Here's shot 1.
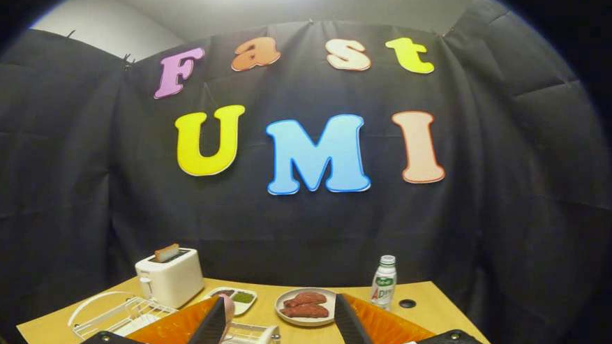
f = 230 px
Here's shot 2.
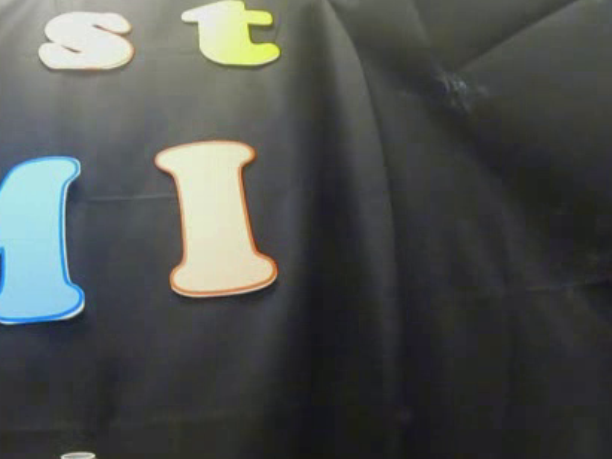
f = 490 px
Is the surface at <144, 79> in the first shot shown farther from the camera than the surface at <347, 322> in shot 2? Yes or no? yes
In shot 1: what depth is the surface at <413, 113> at 29.4 inches
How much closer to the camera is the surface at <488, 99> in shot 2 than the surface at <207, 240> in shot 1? 4.4 inches
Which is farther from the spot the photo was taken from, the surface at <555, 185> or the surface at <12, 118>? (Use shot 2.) the surface at <12, 118>
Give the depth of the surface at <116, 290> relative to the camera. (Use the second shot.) 25.3 inches
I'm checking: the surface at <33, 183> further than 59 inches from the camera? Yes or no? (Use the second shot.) no
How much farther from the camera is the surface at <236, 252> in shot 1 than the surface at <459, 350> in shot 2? 4.9 inches
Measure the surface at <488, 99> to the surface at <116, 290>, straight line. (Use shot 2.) 24.2 inches
